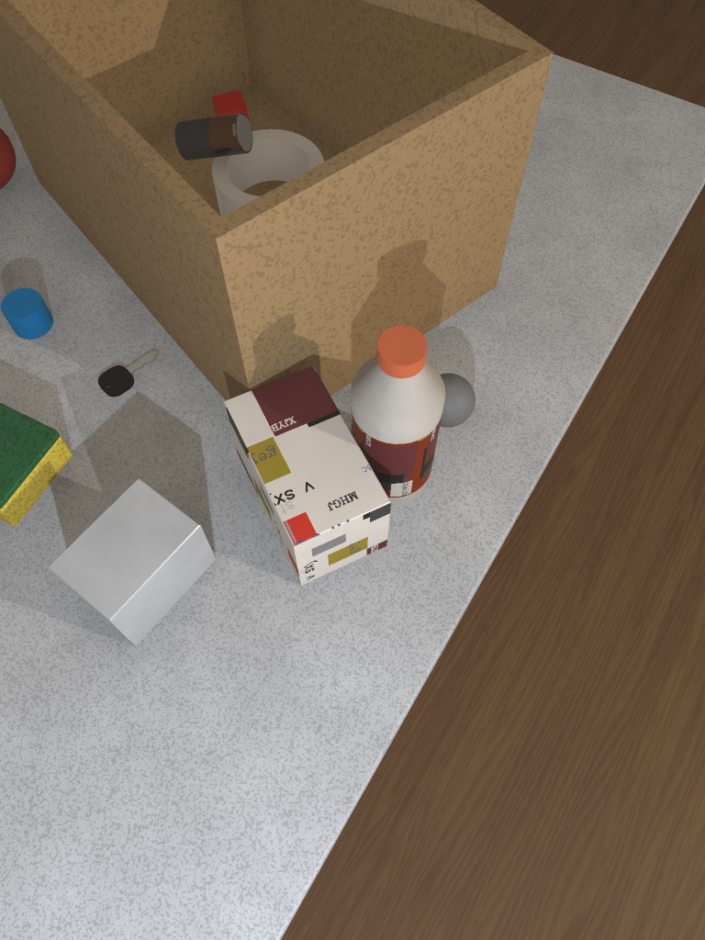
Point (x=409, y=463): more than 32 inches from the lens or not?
nope
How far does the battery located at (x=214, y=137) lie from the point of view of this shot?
around 25.6 inches
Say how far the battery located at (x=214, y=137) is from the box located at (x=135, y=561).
around 15.3 inches
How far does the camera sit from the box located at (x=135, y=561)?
around 19.1 inches
